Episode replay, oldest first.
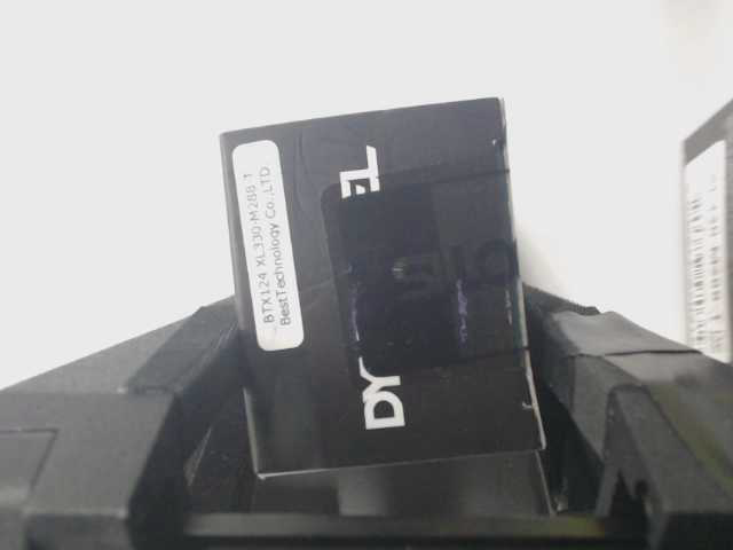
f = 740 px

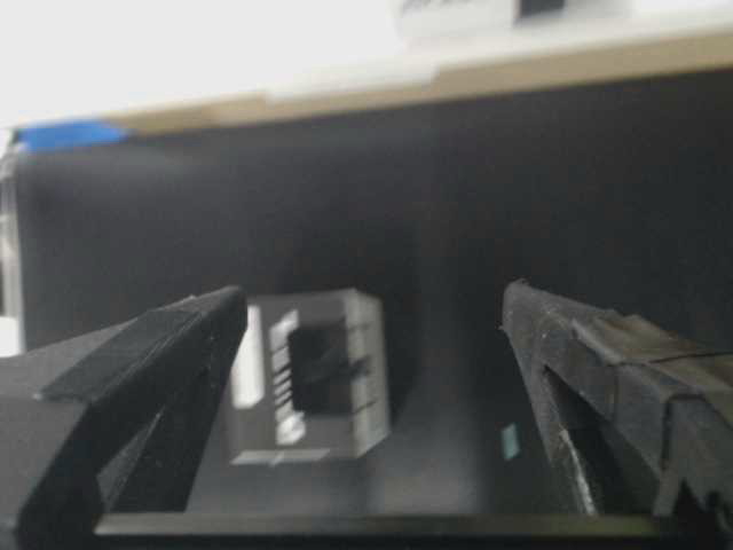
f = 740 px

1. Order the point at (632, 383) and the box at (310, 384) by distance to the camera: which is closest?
The point at (632, 383).
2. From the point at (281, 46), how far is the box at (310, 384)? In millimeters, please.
About 115 millimetres.
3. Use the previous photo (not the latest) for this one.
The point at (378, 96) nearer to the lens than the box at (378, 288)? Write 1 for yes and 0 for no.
0
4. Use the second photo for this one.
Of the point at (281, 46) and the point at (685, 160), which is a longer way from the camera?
The point at (685, 160).
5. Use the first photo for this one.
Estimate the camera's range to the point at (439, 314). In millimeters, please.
About 122 millimetres.
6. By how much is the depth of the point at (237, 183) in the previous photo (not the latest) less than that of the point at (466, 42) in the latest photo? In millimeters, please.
94 millimetres.
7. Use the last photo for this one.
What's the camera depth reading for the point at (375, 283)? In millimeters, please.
About 317 millimetres.
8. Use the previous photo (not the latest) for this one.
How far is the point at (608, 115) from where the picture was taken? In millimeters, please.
About 180 millimetres.
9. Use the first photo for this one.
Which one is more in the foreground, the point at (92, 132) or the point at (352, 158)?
The point at (352, 158).
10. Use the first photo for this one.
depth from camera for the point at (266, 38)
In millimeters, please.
About 196 millimetres.
